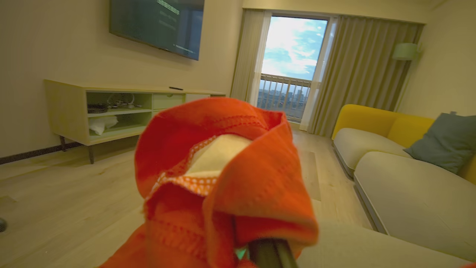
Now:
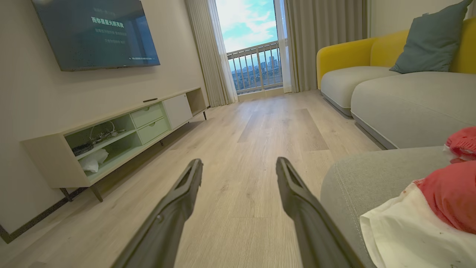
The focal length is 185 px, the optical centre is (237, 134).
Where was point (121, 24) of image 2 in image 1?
[177, 12]
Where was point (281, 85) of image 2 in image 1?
[299, 121]
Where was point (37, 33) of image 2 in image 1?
out of view
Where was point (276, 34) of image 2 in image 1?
[312, 73]
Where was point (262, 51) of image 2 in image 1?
[294, 84]
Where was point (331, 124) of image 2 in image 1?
[332, 179]
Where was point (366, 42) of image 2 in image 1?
[391, 114]
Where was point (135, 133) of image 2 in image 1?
[150, 113]
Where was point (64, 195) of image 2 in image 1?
[60, 143]
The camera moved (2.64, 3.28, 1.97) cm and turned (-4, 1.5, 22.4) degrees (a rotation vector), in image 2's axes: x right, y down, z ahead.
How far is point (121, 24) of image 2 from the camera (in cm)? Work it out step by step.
In image 1: (177, 12)
Lens distortion: small
With the camera's turn undone = (177, 12) rotated by (4, -1.5, -22.4) degrees = (122, 27)
Shift in y = 27 − 24 = 3 px, too small to triangulate
Estimated depth ≈ 175.0 cm
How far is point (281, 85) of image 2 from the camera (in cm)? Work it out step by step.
In image 1: (299, 121)
Lens distortion: small
With the camera's turn undone = (299, 121) rotated by (4, -1.5, -22.4) degrees = (282, 87)
Shift in y = 87 − 85 = 2 px, too small to triangulate
Estimated depth ≈ 373.7 cm
